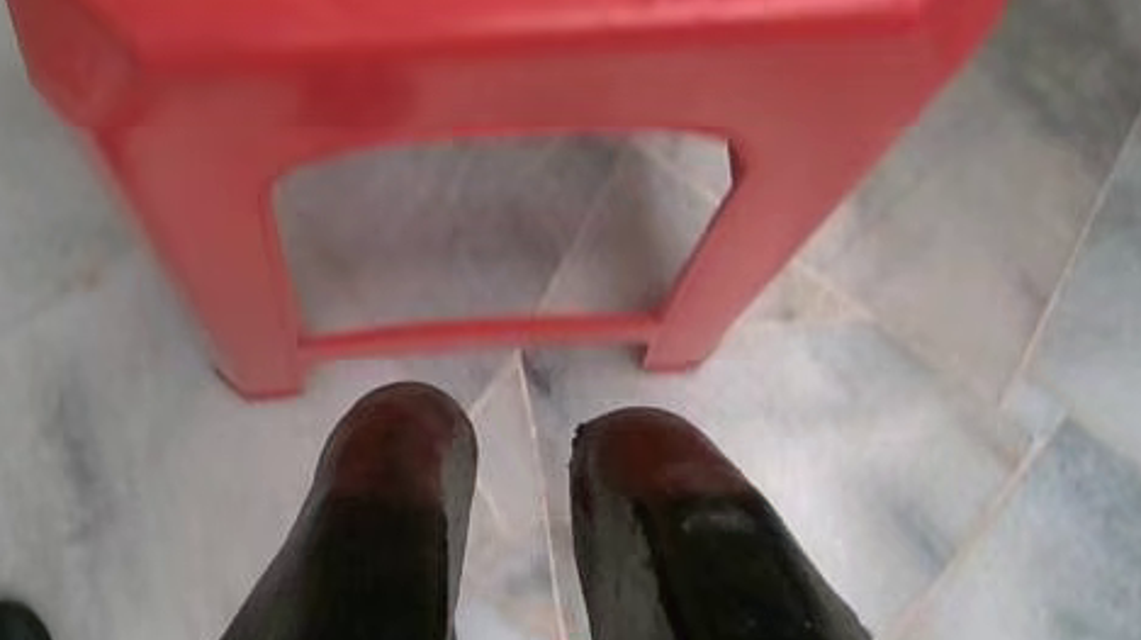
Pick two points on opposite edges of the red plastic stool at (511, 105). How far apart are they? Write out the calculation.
Actual span: about 22.7 cm
Endpoints: (54, 105), (923, 105)
Span in the image = 923 - 54 = 869 px
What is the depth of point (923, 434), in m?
0.667
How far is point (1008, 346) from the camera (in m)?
0.670
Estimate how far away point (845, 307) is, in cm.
66.6
